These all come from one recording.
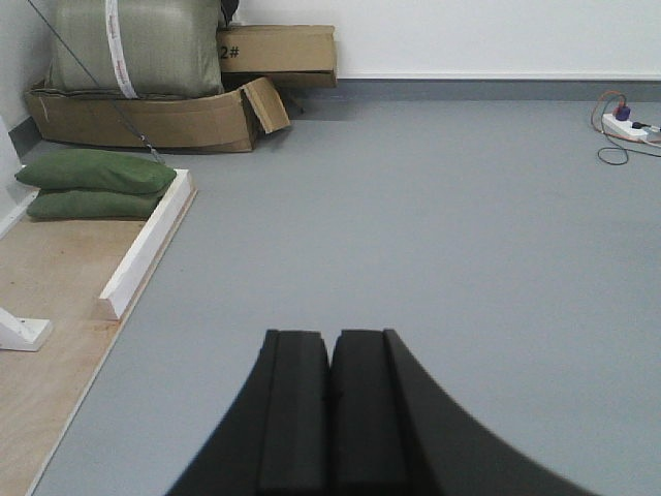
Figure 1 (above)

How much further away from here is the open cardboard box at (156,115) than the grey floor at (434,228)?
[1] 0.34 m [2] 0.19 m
1
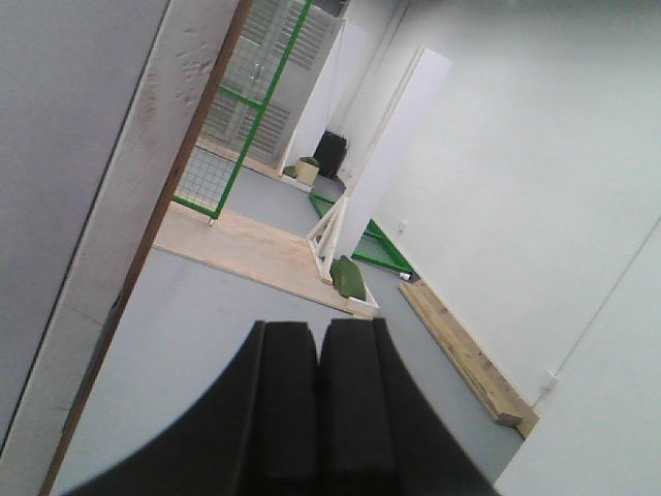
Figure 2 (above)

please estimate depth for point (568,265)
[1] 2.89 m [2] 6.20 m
1
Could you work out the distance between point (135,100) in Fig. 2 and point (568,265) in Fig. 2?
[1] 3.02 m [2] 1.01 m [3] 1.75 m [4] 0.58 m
1
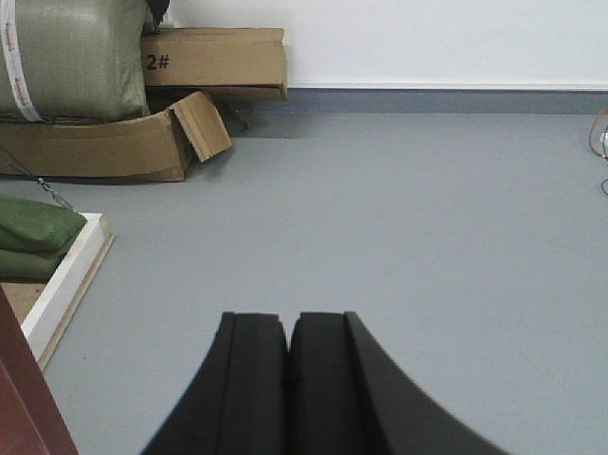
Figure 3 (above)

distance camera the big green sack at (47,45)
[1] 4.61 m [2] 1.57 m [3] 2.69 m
2
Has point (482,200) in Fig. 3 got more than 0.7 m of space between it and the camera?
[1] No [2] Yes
2
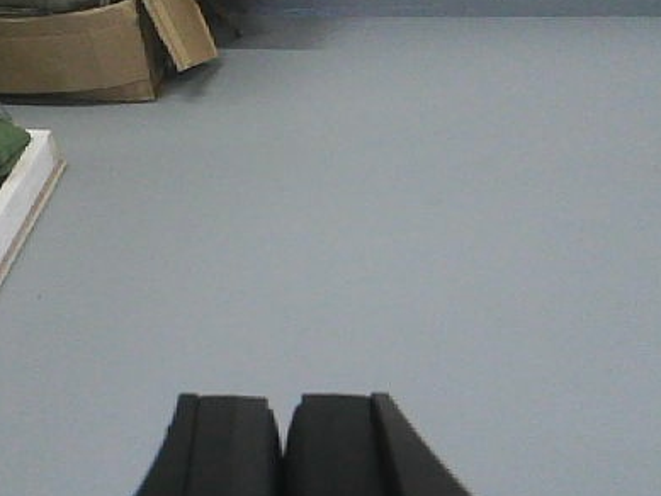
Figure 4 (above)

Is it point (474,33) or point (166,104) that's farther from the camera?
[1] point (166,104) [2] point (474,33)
2
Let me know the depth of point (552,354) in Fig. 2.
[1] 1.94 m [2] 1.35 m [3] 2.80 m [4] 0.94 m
3
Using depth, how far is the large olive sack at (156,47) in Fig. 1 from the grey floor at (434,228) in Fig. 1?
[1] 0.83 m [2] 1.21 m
2
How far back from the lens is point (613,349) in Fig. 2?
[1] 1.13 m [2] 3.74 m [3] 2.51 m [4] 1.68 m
4
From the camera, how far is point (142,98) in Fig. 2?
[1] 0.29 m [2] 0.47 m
1
